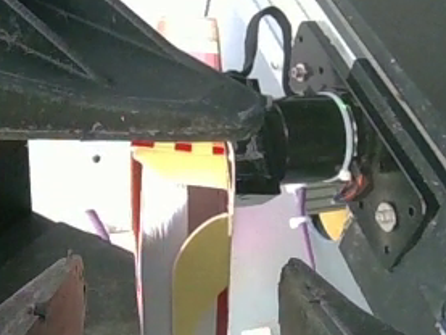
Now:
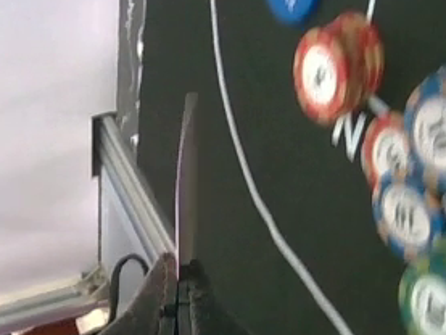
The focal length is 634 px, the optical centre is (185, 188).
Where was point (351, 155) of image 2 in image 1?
out of view
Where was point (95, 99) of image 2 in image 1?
out of view
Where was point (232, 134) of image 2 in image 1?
out of view
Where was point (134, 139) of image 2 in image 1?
out of view
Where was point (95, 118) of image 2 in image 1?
out of view
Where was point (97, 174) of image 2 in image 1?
out of view
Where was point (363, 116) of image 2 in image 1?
out of view
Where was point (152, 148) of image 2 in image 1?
out of view
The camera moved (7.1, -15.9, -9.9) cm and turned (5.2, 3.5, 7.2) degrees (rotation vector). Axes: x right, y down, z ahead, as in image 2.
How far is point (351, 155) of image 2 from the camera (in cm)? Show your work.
Match in image 1: out of view, so can't triangulate
Depth by eye ≈ 30.6 cm
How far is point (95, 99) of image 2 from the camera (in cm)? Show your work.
Match in image 1: out of view, so can't triangulate
Depth by eye ≈ 72.3 cm
